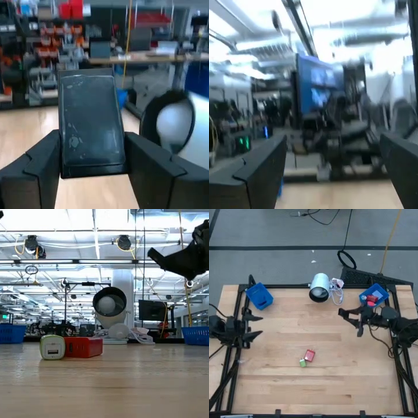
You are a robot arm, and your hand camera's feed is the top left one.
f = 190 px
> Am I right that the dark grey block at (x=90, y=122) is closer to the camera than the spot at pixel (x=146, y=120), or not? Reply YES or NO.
YES
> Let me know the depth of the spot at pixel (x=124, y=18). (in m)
About 4.343 m
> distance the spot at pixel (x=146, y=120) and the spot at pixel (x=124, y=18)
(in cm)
About 447.9 cm
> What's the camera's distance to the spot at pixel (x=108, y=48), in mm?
About 2245 mm
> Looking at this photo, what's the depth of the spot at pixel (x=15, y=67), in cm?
About 56.5 cm
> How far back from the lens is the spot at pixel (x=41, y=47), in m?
About 2.096 m
